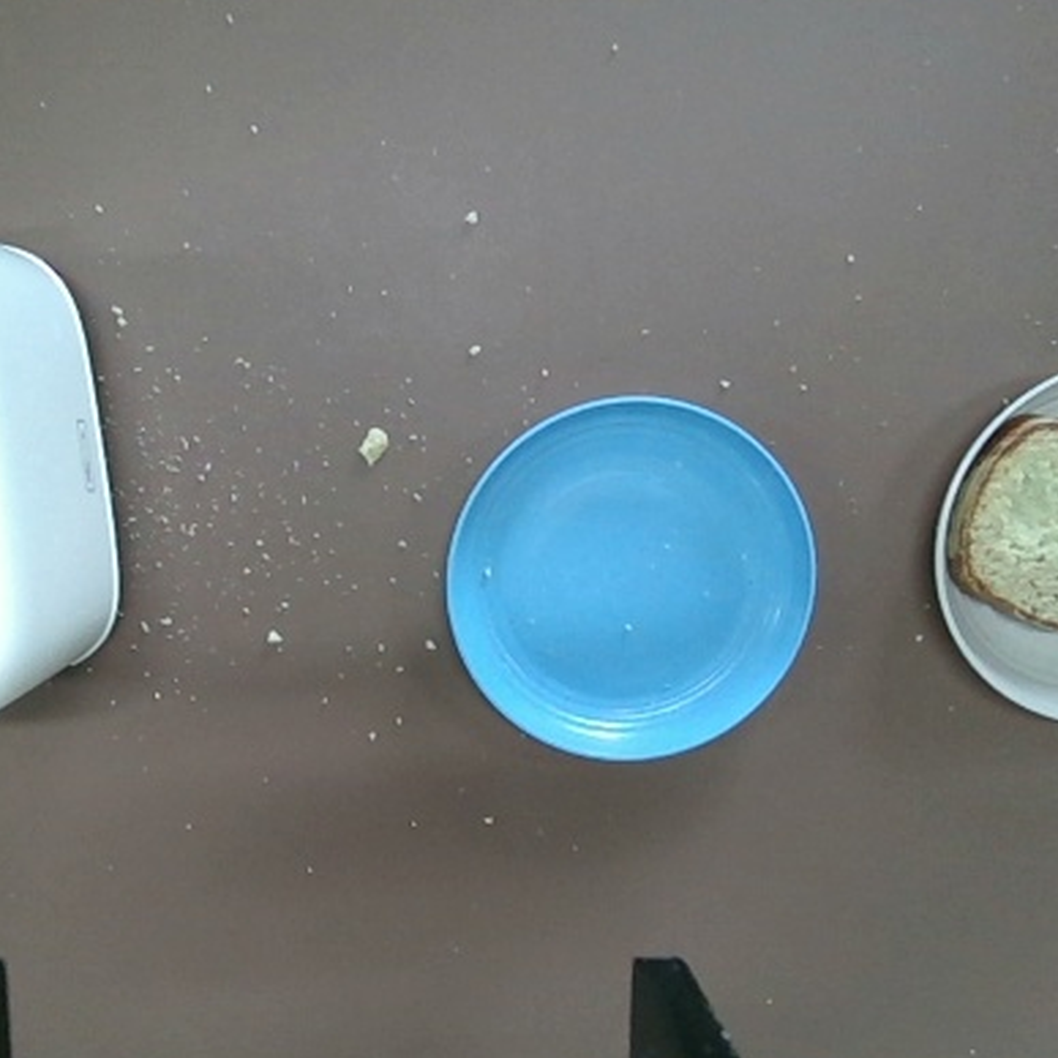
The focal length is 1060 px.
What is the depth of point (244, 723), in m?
0.607
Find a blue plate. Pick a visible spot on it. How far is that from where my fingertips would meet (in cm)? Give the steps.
Where the fingertips would meet: at (325, 980), depth ≈ 16.4 cm
Blue plate: at (633, 568), depth ≈ 58.0 cm
Ahead = object depth − fingertip depth = 58.0 − 16.4 = 41.6 cm
Right of the fingertips ≈ 14.3 cm
Down from the fingertips ≈ -6.9 cm
Total distance = √(ahead² + right² + down²) = √(41.6² + 14.3² + (-6.9)²) = 44.5 cm
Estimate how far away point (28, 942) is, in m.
0.634
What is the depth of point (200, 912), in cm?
62.7
